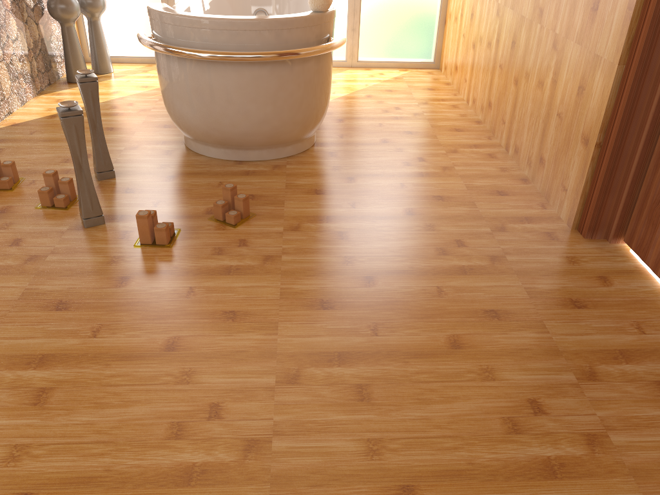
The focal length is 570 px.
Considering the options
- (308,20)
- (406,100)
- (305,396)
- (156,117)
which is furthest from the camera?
(406,100)

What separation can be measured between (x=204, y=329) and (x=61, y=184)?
1103 millimetres

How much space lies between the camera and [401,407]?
58.3 inches

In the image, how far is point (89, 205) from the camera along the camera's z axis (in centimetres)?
219

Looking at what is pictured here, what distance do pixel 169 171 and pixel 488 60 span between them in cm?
195

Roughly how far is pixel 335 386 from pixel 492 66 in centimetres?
241

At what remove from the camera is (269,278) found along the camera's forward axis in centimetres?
197

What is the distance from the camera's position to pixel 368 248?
84.8 inches

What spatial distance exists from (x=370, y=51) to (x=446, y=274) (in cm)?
295

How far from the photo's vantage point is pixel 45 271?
1960mm

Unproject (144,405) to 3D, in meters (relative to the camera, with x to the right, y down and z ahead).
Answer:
(-0.48, 0.40, 1.46)

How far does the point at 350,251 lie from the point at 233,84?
95cm

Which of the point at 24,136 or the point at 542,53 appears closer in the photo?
the point at 542,53

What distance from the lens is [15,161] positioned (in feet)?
9.01

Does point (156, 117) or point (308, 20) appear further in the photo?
point (156, 117)

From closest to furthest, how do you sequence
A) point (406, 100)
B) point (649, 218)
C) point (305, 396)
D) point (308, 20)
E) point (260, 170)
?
point (305, 396)
point (649, 218)
point (308, 20)
point (260, 170)
point (406, 100)

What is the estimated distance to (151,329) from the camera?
172 centimetres

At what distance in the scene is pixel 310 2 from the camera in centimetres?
250

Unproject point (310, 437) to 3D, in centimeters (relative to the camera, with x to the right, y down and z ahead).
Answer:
(-5, 46, 139)

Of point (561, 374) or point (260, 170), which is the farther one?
point (260, 170)

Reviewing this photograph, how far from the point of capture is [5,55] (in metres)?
3.20

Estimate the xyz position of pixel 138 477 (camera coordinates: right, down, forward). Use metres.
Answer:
(-0.43, 0.51, 1.28)

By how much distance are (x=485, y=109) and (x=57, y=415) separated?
9.27 feet
